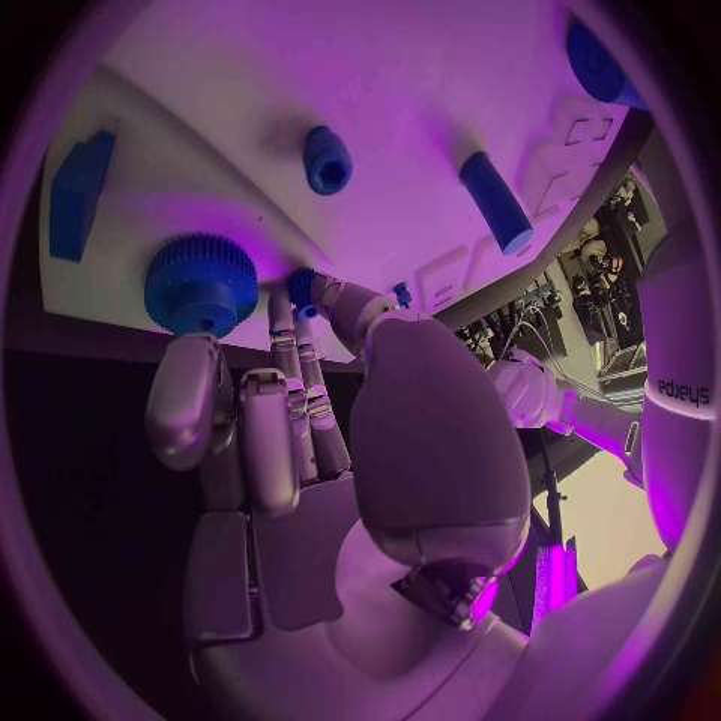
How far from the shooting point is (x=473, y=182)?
2.68 inches

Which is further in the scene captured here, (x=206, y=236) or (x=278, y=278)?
(x=278, y=278)

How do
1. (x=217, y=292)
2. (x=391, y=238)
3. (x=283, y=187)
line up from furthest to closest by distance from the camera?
1. (x=391, y=238)
2. (x=217, y=292)
3. (x=283, y=187)

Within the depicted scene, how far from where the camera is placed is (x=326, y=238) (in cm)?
8.8

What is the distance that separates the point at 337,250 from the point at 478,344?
5.002ft

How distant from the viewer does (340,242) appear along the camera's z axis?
0.095 meters

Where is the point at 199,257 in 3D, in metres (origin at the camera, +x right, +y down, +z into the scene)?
(-0.065, -0.034, 0.066)

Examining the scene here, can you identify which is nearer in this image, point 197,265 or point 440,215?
point 197,265

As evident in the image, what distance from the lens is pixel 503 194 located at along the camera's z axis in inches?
2.38

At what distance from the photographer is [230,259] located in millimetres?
77

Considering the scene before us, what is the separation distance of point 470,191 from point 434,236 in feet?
0.204

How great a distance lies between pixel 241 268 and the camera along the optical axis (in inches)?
3.25

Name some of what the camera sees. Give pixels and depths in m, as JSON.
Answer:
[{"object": "blue toothed gear", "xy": [200, 281], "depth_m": 0.074}]

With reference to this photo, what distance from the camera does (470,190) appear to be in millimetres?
71

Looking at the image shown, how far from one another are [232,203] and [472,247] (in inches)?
7.63

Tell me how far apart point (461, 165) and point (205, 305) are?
12.9 cm

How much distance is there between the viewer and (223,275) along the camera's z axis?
79mm

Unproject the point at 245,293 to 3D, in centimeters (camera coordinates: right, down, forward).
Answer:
(-5.8, -2.8, 9.6)
